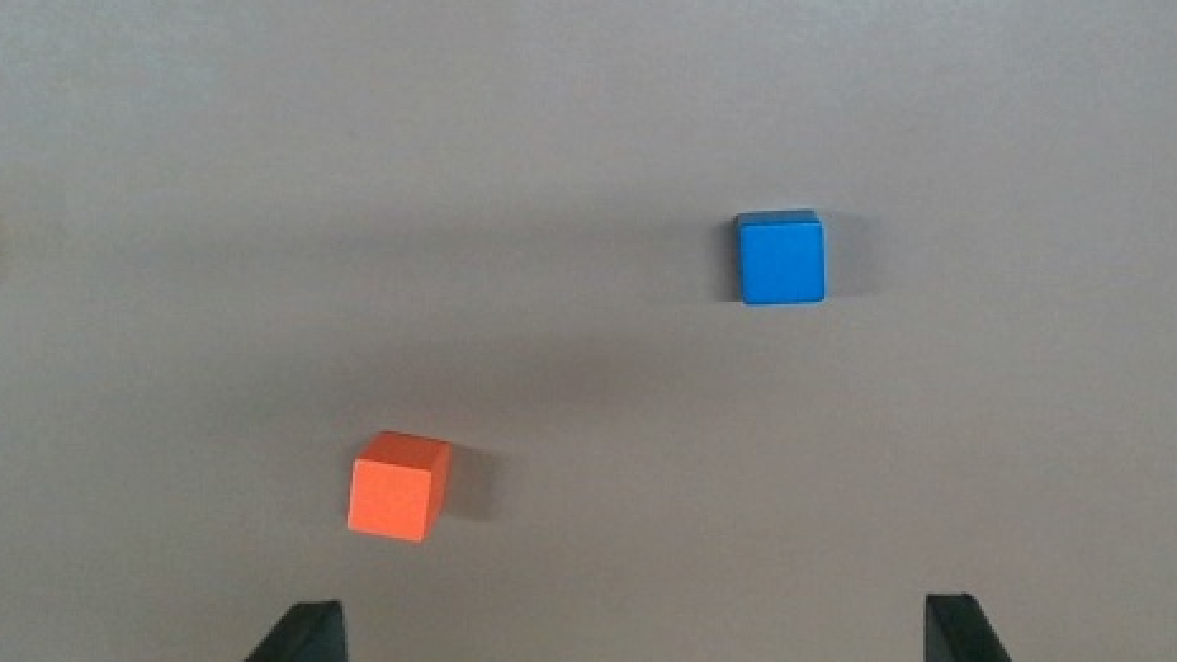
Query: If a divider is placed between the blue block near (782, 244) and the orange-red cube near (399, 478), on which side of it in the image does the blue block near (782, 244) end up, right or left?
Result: Right.
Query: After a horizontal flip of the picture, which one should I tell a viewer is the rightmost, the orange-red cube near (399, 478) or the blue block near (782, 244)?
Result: The orange-red cube.
